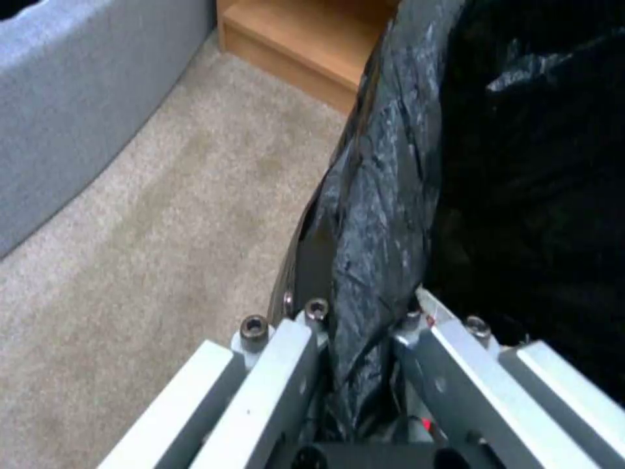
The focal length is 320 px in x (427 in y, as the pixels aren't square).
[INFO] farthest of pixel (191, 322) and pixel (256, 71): Pixel (256, 71).
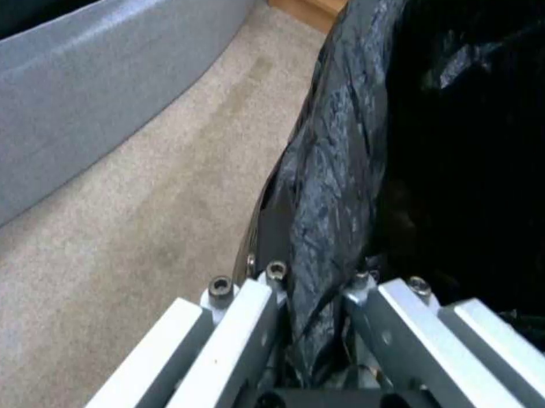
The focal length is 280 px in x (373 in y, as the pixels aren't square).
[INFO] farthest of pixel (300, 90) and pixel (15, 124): Pixel (300, 90).
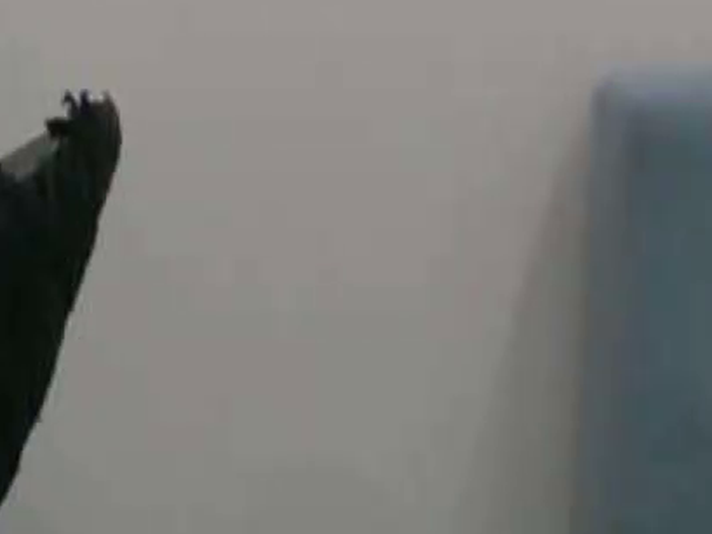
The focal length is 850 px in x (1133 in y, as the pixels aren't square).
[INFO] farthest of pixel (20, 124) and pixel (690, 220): Pixel (20, 124).
